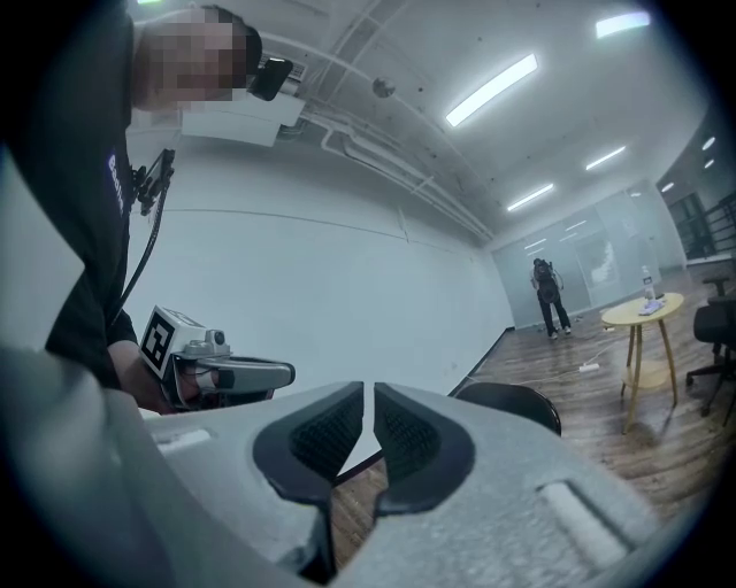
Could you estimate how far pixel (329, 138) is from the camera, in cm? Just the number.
130
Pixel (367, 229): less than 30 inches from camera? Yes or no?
No
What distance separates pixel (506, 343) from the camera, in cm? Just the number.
299
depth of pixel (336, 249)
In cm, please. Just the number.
148
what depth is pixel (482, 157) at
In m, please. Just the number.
2.39
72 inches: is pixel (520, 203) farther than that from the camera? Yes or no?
Yes
